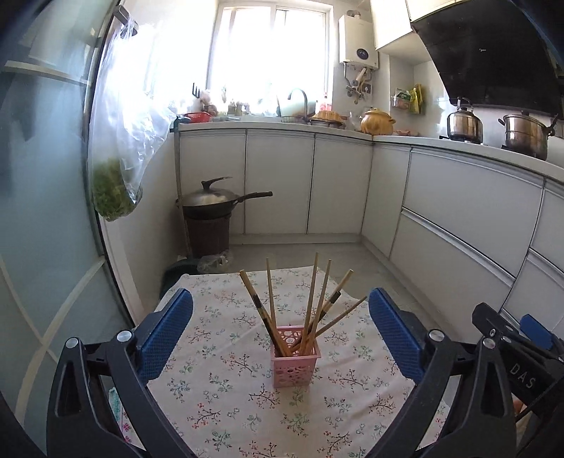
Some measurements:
the pink holder at pixel (x=295, y=359) distance to camera (metres):
0.29
range the spot at pixel (x=280, y=104) to the pink holder at pixel (x=295, y=359) (metres):
1.65
the spot at pixel (x=271, y=49) camera depth (metres):
1.46
the spot at pixel (x=199, y=122) to the spot at pixel (x=219, y=78) straight line (metres):
0.78
